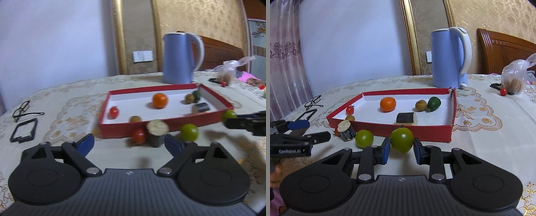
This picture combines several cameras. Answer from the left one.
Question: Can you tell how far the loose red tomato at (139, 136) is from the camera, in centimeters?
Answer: Around 20.3 cm.

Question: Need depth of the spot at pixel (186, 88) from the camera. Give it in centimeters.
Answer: Around 39.2 cm.

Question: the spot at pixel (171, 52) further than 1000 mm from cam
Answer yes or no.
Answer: No.

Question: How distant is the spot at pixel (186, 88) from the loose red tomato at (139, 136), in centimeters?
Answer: Around 28.2 cm.

